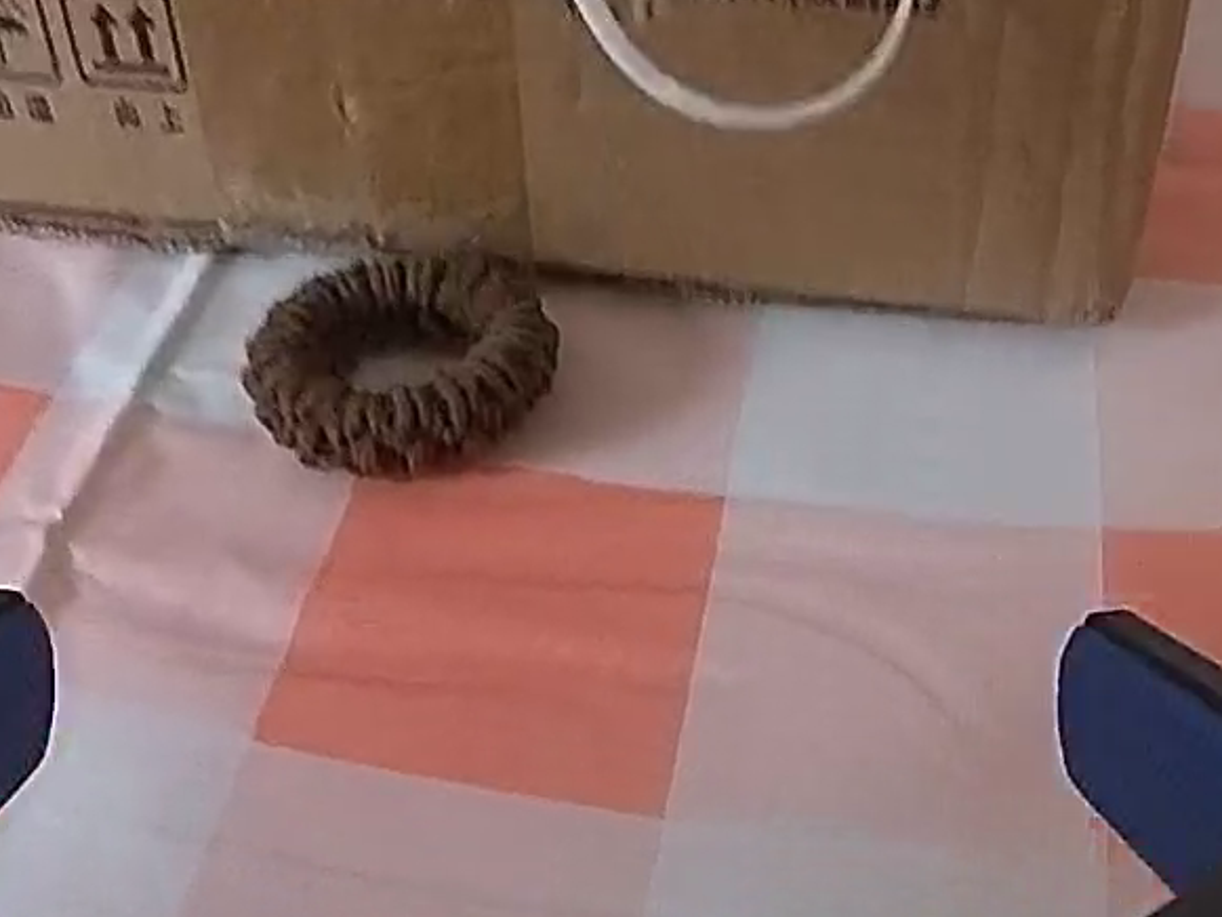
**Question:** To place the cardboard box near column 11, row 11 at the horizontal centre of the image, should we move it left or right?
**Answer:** Right.

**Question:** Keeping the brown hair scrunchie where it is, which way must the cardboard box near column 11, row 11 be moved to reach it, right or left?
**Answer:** Right.

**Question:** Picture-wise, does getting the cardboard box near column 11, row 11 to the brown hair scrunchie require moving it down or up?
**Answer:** Down.

